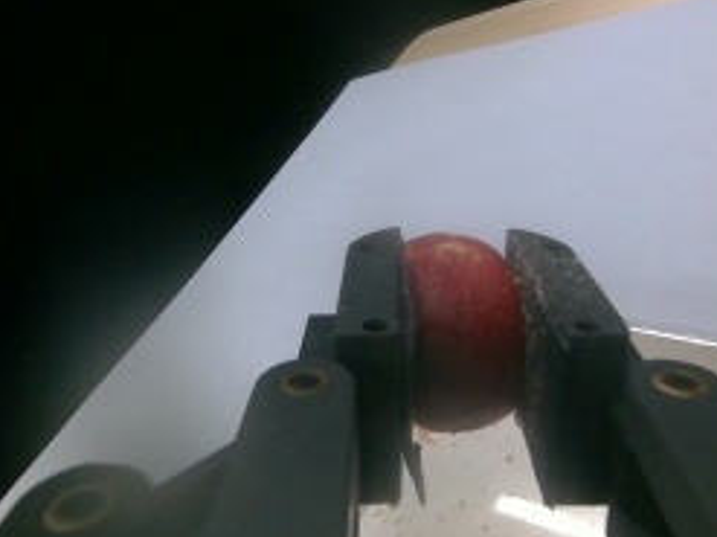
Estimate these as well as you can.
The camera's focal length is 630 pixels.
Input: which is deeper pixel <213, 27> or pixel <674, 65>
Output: pixel <213, 27>
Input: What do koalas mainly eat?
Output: Eucalyptus leaves
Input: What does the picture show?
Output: A dark robotic gripper is holding a round object above a pale, flat surface.
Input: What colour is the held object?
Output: The held object is red.
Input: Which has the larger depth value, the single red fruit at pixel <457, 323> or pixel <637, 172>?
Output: pixel <637, 172>
